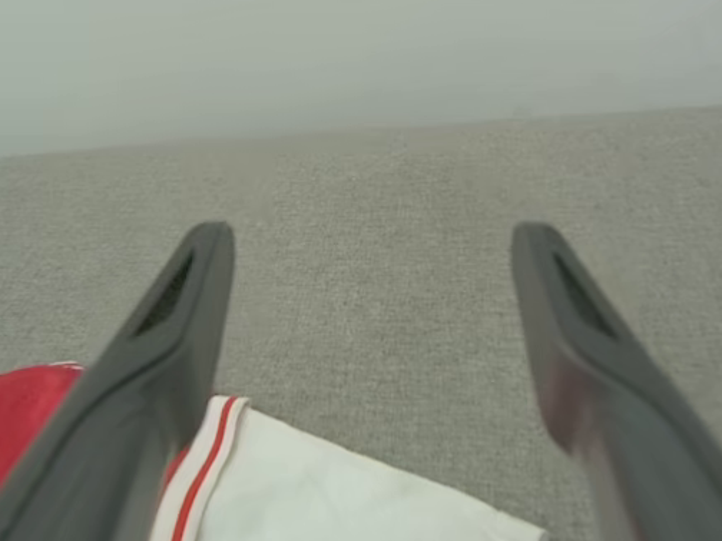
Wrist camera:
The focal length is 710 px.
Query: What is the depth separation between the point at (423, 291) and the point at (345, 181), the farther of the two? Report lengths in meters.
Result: 0.088 m
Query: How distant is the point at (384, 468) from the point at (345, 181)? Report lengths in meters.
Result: 0.201 m
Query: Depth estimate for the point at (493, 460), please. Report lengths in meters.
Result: 0.255 m
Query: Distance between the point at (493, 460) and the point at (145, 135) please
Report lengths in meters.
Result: 0.558 m
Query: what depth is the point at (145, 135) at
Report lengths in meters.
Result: 0.700 m
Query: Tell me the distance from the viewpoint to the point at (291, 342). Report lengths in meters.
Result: 0.312 m
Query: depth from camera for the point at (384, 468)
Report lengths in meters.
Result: 0.254 m
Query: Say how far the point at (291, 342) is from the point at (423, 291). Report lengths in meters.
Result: 0.064 m
